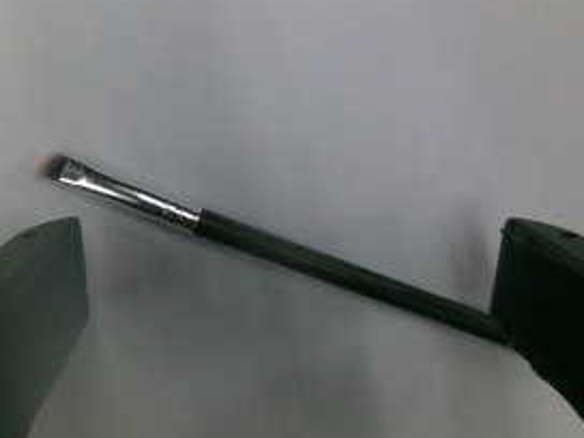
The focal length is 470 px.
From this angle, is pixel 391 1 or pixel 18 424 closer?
pixel 18 424

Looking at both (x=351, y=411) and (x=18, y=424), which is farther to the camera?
(x=351, y=411)

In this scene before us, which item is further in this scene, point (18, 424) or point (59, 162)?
point (59, 162)

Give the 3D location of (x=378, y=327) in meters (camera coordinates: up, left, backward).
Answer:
(-0.025, -0.020, -0.112)

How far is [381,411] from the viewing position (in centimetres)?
11.5

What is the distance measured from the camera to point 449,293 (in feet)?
0.370

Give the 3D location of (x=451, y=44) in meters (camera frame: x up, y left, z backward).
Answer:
(0.039, -0.035, -0.105)

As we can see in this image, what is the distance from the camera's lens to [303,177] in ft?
0.344

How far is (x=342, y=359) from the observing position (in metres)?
0.112

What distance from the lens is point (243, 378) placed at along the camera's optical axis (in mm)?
110

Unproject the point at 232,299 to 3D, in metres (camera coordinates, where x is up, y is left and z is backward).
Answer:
(-0.018, 0.014, -0.107)

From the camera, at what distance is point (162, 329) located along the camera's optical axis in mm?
106

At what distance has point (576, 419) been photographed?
0.122m

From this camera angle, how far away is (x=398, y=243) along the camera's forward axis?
0.110 metres

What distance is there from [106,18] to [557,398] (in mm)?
137

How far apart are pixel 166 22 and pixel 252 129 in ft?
0.096

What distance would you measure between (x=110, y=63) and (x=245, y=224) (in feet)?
0.150

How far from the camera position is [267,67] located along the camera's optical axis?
0.101 metres

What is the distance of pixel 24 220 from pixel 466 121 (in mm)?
101

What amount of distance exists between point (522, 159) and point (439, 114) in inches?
0.88

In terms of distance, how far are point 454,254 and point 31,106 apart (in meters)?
0.100
